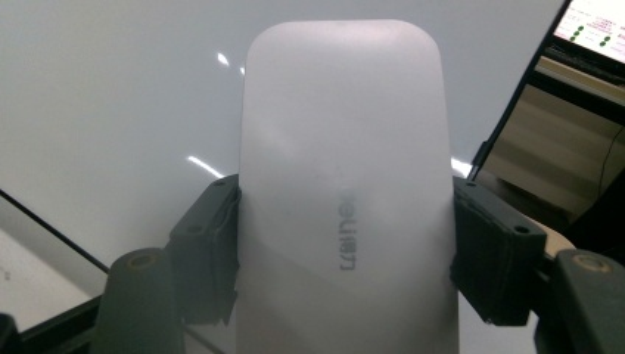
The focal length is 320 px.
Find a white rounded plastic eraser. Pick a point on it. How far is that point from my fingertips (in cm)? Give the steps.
Where the fingertips would meet: pixel (337, 195), depth ≈ 11.2 cm
White rounded plastic eraser: pixel (345, 211), depth ≈ 8.3 cm
Ahead = object depth - fingertip depth = 8.3 - 11.2 = -2.9 cm
Right of the fingertips ≈ 0.0 cm
Down from the fingertips ≈ 0.2 cm
Straight-line distance = sqrt(ahead^2 + right^2 + down^2) = sqrt((-2.9)^2 + 0.0^2 + 0.2^2) = 2.9 cm
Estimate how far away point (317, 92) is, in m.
0.090
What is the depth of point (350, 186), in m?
0.084
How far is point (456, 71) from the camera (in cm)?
15.7
